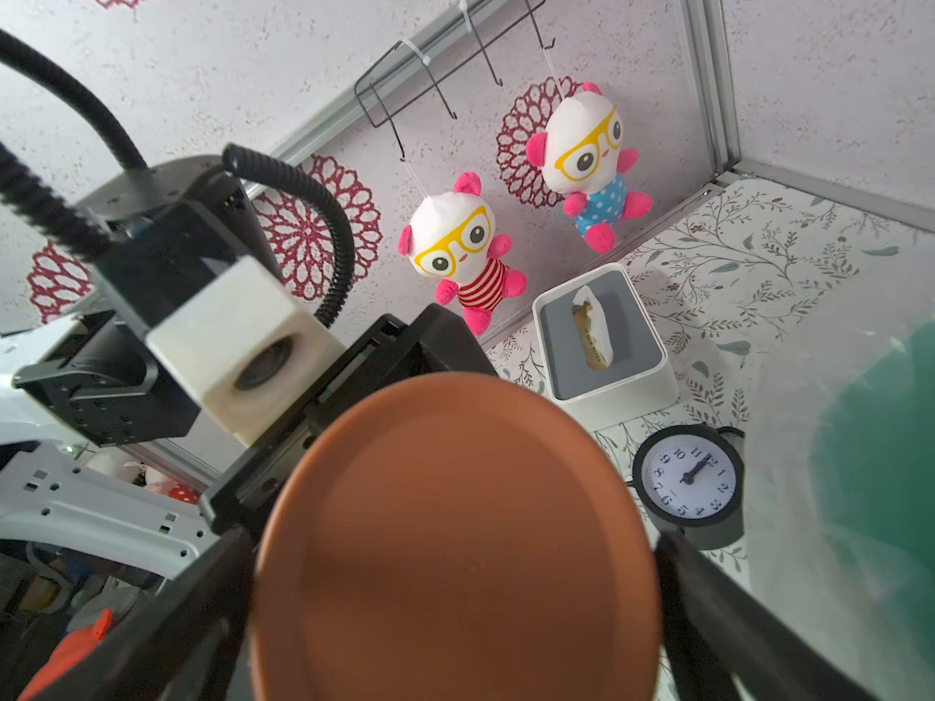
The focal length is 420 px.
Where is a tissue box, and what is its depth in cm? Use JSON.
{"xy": [609, 397], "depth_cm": 43.1}
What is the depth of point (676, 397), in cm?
43.3
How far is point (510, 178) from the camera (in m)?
0.622
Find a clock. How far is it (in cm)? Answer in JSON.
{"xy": [688, 466], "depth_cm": 36.3}
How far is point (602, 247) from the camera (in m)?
0.614
